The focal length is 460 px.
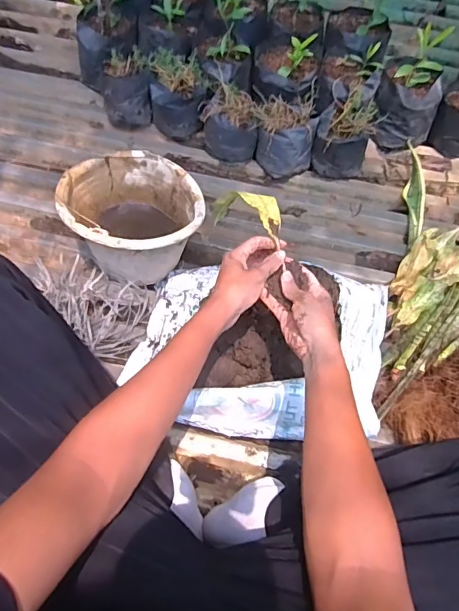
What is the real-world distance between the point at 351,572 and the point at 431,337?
55.4 centimetres

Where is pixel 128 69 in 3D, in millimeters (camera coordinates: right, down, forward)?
(-230, -537, 1047)

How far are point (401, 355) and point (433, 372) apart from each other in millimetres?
61

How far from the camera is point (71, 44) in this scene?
1.272m

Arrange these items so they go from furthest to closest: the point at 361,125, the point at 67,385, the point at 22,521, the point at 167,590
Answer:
1. the point at 361,125
2. the point at 67,385
3. the point at 167,590
4. the point at 22,521

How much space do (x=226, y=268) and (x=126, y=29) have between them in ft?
2.794

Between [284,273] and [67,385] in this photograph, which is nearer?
[67,385]

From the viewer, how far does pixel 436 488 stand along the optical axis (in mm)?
438

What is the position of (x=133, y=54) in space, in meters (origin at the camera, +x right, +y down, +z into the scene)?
(-0.216, -0.565, 1.037)

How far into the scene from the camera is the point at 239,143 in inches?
40.61

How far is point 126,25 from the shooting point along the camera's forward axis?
3.678 ft

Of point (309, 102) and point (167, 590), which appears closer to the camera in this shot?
point (167, 590)

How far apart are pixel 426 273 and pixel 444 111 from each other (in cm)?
42.2

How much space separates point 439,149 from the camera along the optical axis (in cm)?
110.8

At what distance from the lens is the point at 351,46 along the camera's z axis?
1061 mm

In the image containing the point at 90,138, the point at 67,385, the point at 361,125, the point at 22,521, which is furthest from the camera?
the point at 90,138

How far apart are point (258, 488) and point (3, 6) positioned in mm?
1512

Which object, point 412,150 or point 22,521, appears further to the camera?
point 412,150

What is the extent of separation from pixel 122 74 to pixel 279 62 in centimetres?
36.2

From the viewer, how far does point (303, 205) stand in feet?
3.342

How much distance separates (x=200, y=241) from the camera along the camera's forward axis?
951 millimetres

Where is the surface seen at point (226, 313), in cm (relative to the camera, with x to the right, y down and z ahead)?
(-0.3, 0.9, 57.4)

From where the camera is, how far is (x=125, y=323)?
33.57 inches
